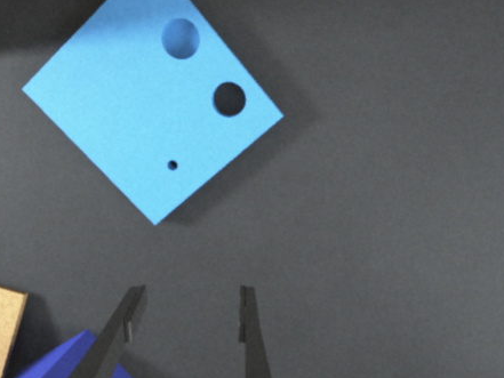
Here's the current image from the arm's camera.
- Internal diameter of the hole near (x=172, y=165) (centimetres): 0.7 cm
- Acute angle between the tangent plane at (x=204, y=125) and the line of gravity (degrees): 90°
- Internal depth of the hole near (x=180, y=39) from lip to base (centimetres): 0.8 cm
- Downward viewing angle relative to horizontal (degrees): 75°
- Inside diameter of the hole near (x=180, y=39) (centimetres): 2.3 cm
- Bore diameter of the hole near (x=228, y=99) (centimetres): 2.2 cm
